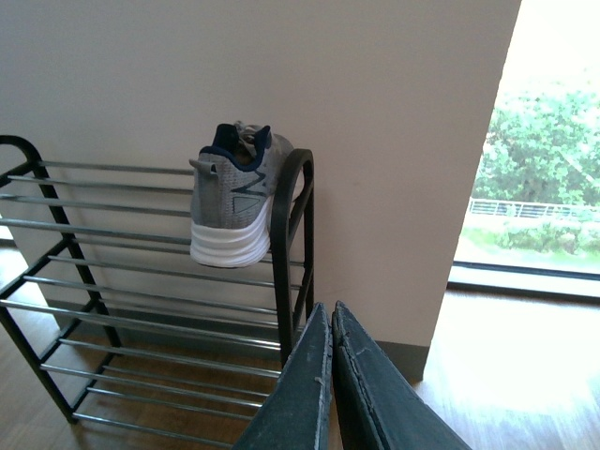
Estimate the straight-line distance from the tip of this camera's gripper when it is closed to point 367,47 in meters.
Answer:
0.456

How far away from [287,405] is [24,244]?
3.184 ft

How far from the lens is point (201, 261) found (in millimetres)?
358

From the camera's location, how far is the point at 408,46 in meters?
0.464

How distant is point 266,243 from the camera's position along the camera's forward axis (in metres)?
0.388

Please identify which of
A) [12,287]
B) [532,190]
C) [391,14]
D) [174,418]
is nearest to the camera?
[391,14]

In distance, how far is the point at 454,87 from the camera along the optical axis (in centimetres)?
48.2

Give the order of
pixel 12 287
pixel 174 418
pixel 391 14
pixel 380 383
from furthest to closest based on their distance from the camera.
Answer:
pixel 174 418, pixel 12 287, pixel 391 14, pixel 380 383

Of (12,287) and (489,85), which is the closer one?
(489,85)

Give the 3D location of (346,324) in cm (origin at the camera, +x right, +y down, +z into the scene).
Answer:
(1.1, 2.2, 8.6)

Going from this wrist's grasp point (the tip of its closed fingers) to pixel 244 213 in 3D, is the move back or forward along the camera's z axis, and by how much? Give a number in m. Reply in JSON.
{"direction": "forward", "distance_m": 0.247}

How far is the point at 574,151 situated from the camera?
1002mm

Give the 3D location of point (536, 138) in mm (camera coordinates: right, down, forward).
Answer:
(637, -245, 995)

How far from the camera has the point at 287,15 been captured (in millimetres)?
464

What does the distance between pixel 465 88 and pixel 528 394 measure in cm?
69.8

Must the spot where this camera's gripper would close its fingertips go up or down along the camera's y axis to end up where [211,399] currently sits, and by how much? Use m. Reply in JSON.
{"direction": "down", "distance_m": 0.335}

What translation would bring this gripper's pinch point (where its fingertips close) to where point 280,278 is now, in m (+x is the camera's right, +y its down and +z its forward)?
(-0.030, 0.035, 0.335)

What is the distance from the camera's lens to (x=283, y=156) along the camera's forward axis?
42.9cm

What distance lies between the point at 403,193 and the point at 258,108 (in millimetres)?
253

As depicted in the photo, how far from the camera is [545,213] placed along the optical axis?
3.683 feet

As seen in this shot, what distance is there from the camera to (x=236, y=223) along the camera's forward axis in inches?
13.56

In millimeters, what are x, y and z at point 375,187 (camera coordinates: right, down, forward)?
(116, -64, 577)

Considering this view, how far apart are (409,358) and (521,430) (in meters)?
0.253

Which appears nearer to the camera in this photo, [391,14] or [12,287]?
[391,14]

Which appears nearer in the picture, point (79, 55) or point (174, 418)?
point (79, 55)

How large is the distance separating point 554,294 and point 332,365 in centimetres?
125.9

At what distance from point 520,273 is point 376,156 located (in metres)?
0.879
